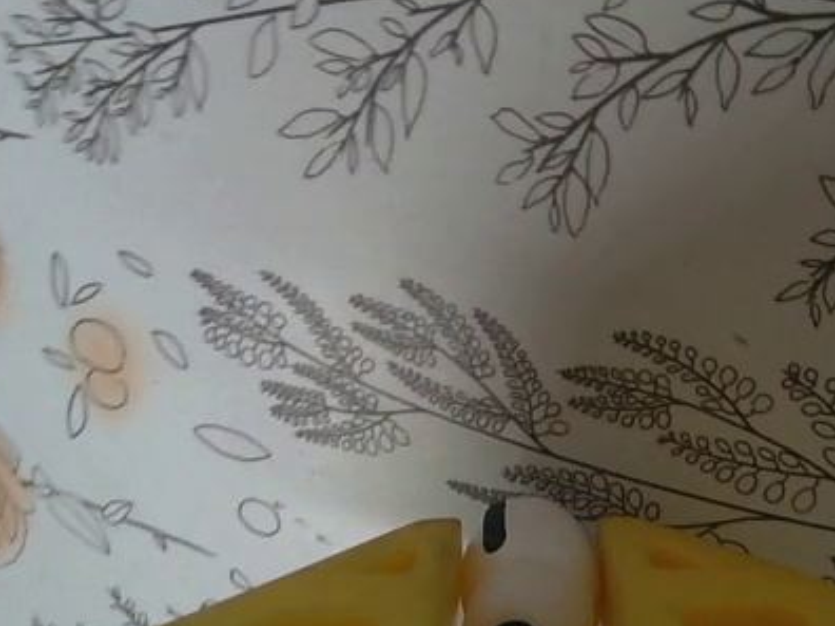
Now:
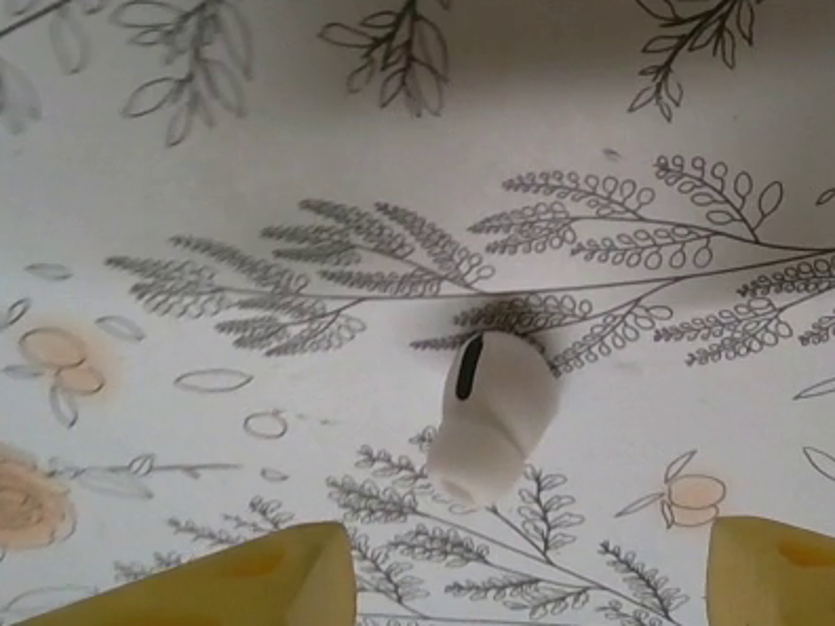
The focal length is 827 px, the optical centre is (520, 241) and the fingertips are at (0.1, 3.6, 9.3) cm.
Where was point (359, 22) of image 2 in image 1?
[535, 116]
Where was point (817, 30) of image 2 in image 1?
out of view
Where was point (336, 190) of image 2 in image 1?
[441, 280]
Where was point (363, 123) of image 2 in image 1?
[498, 219]
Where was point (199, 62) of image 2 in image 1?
[369, 104]
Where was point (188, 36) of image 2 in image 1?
[370, 78]
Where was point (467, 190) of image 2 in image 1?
[573, 328]
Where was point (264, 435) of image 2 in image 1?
[252, 528]
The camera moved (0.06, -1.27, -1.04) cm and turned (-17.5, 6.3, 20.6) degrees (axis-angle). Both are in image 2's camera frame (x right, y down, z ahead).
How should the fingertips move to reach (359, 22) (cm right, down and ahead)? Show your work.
Match in image 1: (535, 116)
Lens distortion: small
Corrected for the turn = (535, 116) rotated by (17.5, -6.3, -20.6) degrees = (344, -140)
Disparity in y = -140 - 22 = -162 px
Pixels from centre = -140 - 241 = -381 px
Depth = (focal length * move down - pixels from centre * move ahead) / disparity = (827 * (-1.27) - (-381) * (-1.04)) / (-162) = (-1050.29 - 396.24) / (-162) = -1446.53 / (-162) = 8.9 cm
Right of the camera = (x - centre x) * depth / focal length = (359 - 520) * 8.9 / 827 = -1.7 cm
Down from the camera = (y - centre y) * depth / focal length = (22 - 241) * 8.9 / 827 = -2.4 cm
From the fingertips = (right, down, depth) - fingertips = (-1.7, -2.4, 8.9) - (0.1, 3.6, 9.3) = (-1.8, -6.0, -0.4) cm
Would closing now pinch that exact spot? no
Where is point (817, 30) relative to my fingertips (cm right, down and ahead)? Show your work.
Match in image 1: out of view, so can't triangulate
Depth ≈ 8.9 cm
Right of the camera = (x - centre x) * depth / focal length = (817 - 520) * 8.9 / 827 = 3.2 cm
Down from the camera = (y - centre y) * depth / focal length = (30 - 241) * 8.9 / 827 = -2.3 cm
From the fingertips = (right, down, depth) - fingertips = (3.2, -2.3, 8.9) - (0.1, 3.6, 9.3) = (3.1, -5.9, -0.4) cm
Would closing now pinch that exact spot? no
